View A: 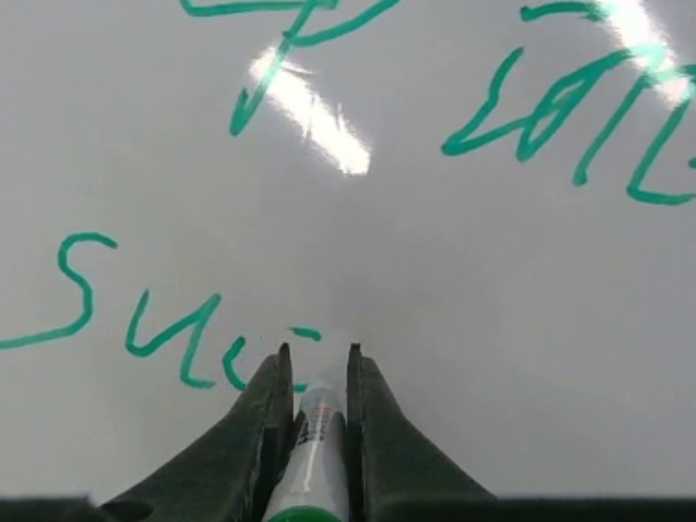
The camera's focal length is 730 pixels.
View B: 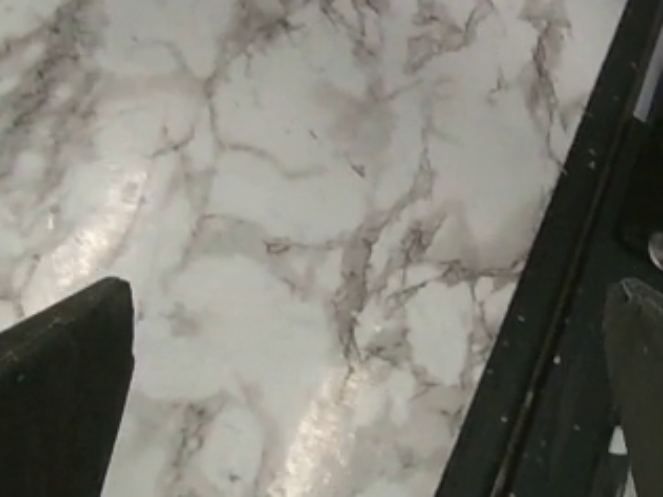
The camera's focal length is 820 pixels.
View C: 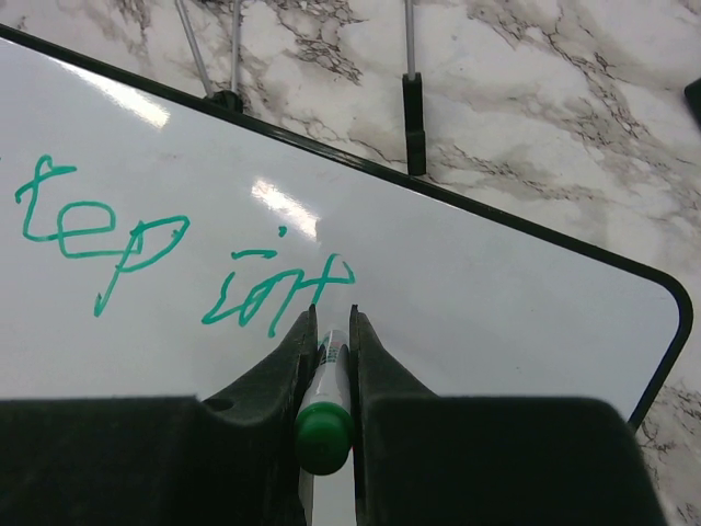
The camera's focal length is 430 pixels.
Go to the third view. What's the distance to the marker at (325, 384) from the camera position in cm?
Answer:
Looks like 9.3 cm.
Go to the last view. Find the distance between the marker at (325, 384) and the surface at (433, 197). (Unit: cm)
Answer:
It's about 12.4 cm.
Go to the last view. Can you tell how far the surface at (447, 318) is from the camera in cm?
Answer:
Roughly 19.8 cm from the viewpoint.
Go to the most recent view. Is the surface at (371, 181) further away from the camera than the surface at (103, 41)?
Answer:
no
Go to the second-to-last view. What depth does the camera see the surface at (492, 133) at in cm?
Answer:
I'd estimate 49.1 cm.
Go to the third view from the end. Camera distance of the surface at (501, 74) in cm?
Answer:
I'd estimate 18.2 cm.
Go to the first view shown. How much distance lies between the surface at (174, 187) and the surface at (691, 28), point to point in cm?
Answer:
Around 13.7 cm, point to point.
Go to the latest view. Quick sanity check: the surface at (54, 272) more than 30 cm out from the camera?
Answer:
no
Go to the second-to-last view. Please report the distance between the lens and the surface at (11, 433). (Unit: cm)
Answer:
It's about 10.9 cm away.
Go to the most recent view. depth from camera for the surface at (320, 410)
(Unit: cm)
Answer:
About 7.8 cm.
